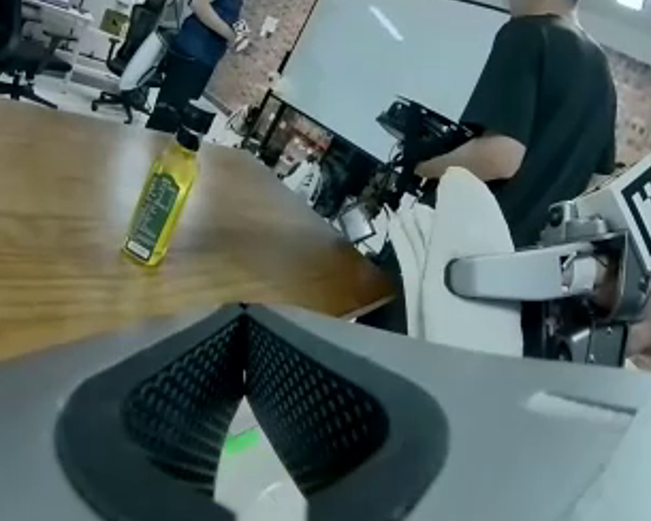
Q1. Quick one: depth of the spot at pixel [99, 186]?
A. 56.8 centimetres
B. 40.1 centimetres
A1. B

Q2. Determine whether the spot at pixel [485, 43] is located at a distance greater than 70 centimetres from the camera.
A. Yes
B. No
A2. A

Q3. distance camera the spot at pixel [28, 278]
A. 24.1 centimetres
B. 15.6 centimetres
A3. A

